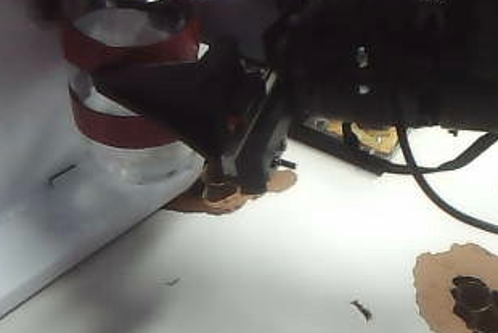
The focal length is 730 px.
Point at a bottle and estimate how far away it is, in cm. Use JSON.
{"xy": [129, 8], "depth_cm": 31.2}
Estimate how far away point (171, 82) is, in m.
0.292
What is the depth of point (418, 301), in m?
0.460
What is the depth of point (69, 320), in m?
0.399
